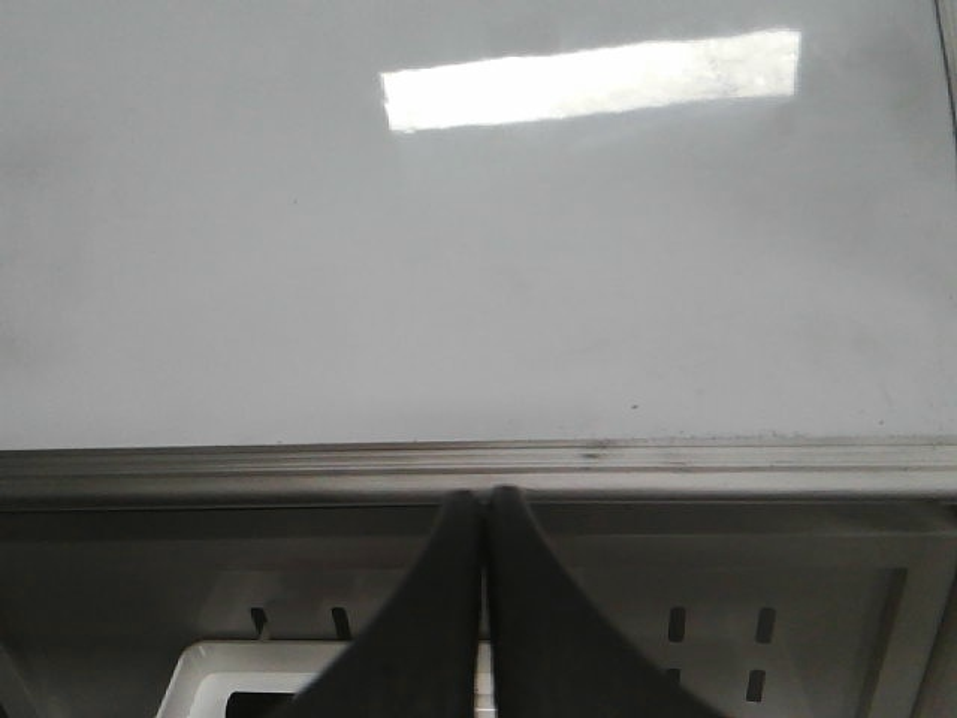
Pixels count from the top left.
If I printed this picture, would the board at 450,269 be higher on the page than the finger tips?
Yes.

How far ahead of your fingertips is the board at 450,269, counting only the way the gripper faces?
Estimated 0.162m.

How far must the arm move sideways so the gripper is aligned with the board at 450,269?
About 0.011m left, I think.

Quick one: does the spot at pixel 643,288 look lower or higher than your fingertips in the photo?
In the photo, the spot at pixel 643,288 appears higher than the fingertips.

